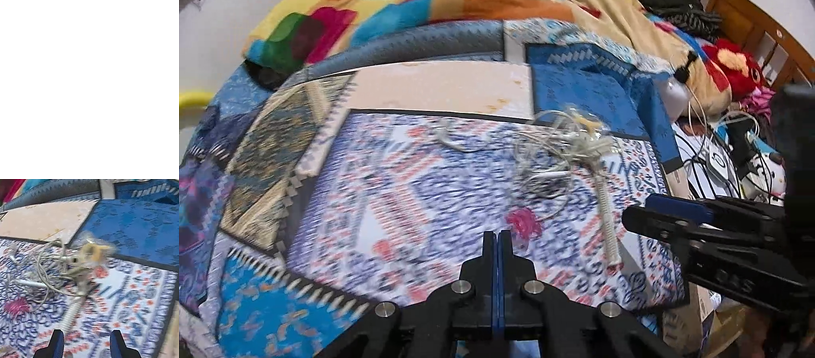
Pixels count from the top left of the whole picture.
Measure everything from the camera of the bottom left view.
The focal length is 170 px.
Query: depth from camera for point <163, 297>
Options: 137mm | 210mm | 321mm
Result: 137mm
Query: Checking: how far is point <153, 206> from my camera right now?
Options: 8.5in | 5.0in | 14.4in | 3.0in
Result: 8.5in
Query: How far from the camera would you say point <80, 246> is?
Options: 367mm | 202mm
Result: 202mm
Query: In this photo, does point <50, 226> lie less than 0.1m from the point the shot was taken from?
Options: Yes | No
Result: No
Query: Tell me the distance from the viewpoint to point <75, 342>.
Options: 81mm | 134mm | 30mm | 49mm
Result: 134mm
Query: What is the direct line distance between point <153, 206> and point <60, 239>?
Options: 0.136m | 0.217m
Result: 0.136m
